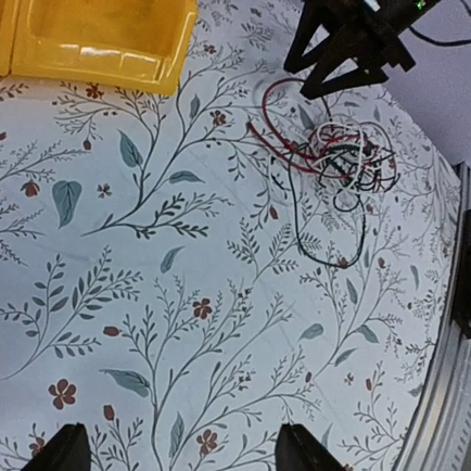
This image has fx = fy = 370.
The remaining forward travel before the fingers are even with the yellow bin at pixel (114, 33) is 28 cm.
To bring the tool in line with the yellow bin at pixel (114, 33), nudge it left.
